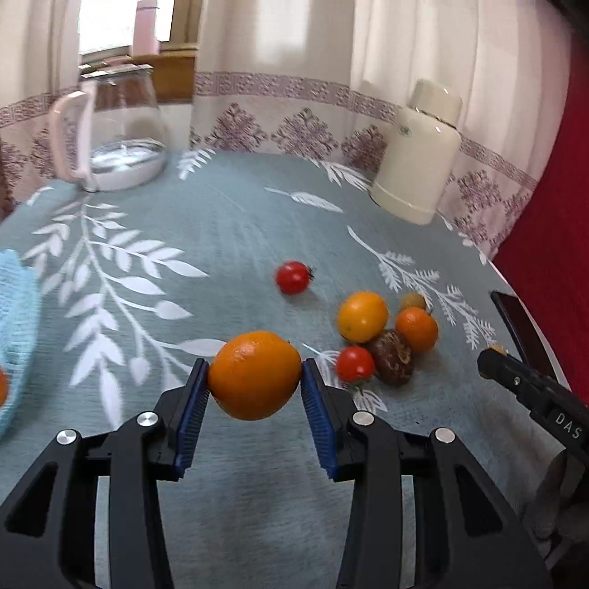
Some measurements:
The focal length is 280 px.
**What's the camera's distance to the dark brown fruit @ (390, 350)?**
around 17.8 centimeters

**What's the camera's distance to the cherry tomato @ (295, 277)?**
around 23.0 centimeters

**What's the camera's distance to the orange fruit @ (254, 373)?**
around 10.5 centimeters

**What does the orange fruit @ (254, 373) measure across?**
around 3.9 centimeters

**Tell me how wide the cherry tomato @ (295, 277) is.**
around 2.9 centimeters

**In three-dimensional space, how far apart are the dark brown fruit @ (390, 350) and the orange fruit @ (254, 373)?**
around 12.1 centimeters

